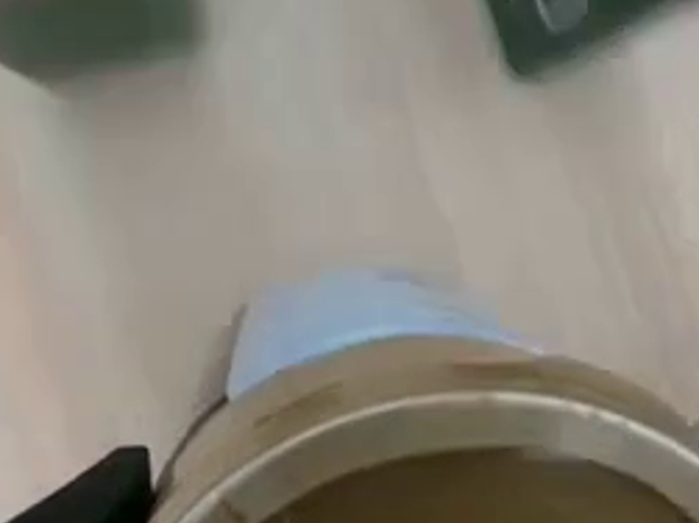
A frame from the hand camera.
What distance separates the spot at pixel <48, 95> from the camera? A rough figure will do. 20 cm.
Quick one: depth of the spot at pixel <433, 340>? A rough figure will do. 8 cm.
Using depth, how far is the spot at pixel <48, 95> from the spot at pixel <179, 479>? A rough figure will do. 15 cm.
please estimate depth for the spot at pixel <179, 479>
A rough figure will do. 8 cm.
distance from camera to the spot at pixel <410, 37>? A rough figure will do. 21 cm.
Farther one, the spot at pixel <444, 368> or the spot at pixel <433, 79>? The spot at pixel <433, 79>.
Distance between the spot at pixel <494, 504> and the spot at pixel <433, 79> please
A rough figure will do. 16 cm.
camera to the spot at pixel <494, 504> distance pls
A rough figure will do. 7 cm.
